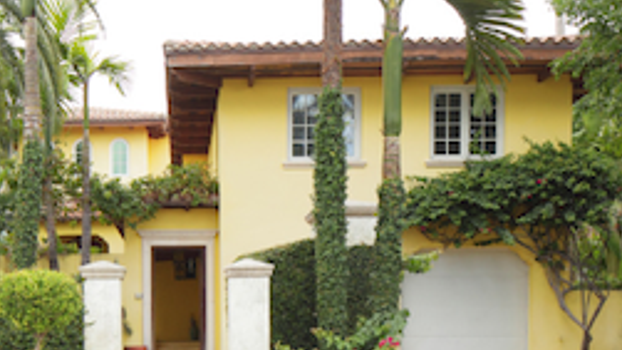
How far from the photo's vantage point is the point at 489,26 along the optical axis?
10780mm

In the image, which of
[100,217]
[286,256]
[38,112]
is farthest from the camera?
[100,217]

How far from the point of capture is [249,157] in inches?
645

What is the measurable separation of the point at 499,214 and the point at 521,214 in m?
0.62

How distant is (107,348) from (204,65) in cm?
773

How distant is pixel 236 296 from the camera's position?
888 cm

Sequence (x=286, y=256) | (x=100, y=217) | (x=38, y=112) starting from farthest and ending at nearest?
(x=100, y=217), (x=286, y=256), (x=38, y=112)

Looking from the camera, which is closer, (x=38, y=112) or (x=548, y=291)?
(x=38, y=112)

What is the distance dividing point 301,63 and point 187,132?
6.29 metres

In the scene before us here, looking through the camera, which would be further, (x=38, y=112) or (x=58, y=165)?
(x=58, y=165)

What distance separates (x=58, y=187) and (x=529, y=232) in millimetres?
8824

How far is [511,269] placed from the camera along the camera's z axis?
16.9m

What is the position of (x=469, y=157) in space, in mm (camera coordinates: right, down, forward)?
(2815, -335, 16691)

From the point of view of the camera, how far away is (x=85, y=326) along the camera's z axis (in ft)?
28.2

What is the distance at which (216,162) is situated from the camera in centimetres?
1750

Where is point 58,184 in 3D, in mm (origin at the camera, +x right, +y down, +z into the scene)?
(-4975, 208, 16605)

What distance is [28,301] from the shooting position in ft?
25.3

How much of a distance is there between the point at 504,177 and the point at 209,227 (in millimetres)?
5645

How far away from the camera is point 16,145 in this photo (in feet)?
58.7

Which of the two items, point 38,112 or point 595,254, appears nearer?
point 38,112

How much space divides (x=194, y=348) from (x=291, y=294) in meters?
8.53

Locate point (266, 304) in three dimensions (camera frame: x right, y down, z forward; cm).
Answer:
(-48, 131, 896)

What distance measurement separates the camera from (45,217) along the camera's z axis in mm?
16317
